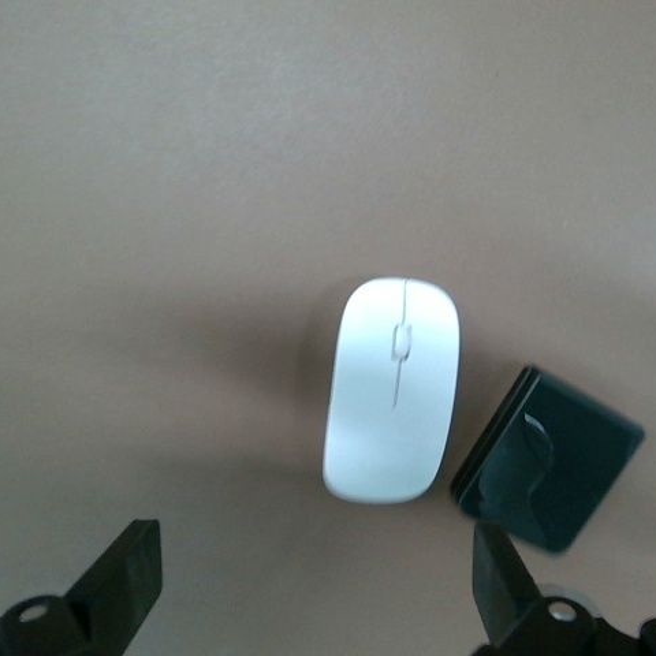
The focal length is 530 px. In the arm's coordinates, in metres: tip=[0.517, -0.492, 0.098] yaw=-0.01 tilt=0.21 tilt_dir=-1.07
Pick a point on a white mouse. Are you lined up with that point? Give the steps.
White mouse: pixel (397, 351)
Spot straight below the gripper: (307, 398)
Error right in the image ≈ 0.043 m
Error up in the image ≈ 0.027 m
Image right, in the arm's axes = (cos(yaw), sin(yaw)) = (cos(-0.01), sin(-0.01)) = (1.000, -0.010)
Image up, in the arm's axes = (-sin(yaw), cos(yaw)) = (0.010, 1.000)
Move = error right · image right + error up · image up = 0.043 · (1.000, -0.010) + 0.027 · (0.010, 1.000) = (0.043, 0.027) m
New position = tip + move = (0.517, -0.492) + (0.043, 0.027) = (0.560, -0.465) m
Distance to move = √(0.043² + 0.027²) = 0.051 m
Lined up (within 0.02 m)? 0.051 ≥ 0.02, so no
